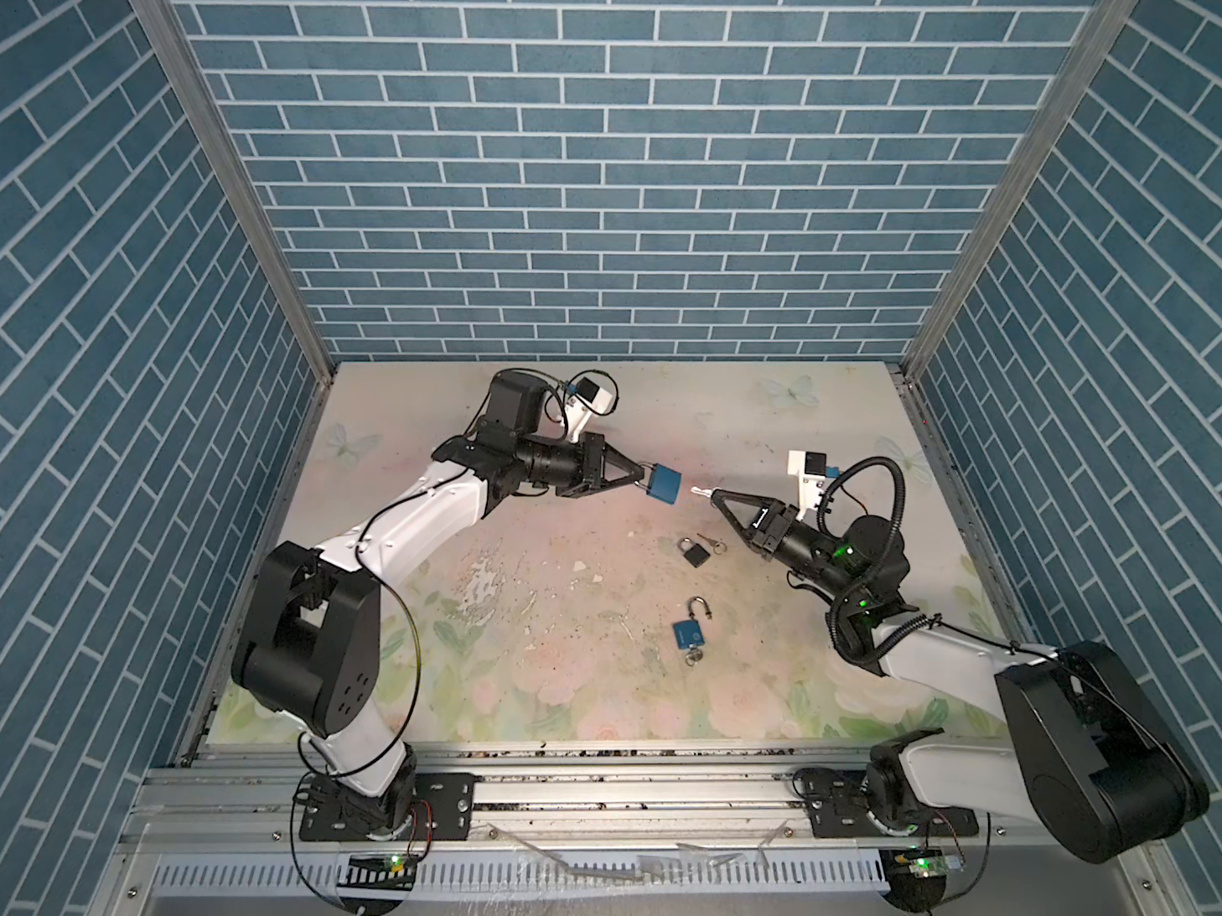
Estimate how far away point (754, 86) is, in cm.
85.7
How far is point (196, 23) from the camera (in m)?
0.80
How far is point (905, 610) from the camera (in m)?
0.67
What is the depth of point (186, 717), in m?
0.86
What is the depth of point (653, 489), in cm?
80.3
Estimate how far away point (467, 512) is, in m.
0.61
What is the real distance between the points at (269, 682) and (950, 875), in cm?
77.3
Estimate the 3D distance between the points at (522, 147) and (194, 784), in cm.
96.8
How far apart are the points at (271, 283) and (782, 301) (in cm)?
91.8
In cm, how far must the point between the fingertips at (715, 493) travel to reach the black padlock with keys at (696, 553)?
21.3
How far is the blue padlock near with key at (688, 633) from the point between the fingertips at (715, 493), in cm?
22.8
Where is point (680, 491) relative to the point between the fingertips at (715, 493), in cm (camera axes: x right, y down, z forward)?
-4.2, -0.1, 1.5
